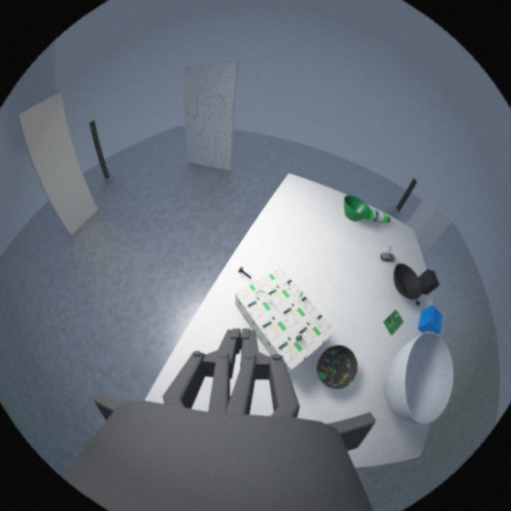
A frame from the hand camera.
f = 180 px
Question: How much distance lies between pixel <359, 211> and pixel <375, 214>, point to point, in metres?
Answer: 0.08

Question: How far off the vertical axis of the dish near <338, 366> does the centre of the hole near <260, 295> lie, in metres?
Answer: 0.24

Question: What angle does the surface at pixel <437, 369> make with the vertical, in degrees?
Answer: 16

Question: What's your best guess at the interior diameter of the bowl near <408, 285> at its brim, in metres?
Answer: 0.14

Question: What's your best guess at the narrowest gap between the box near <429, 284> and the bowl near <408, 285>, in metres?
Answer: 0.04

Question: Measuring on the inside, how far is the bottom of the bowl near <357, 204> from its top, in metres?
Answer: 0.06

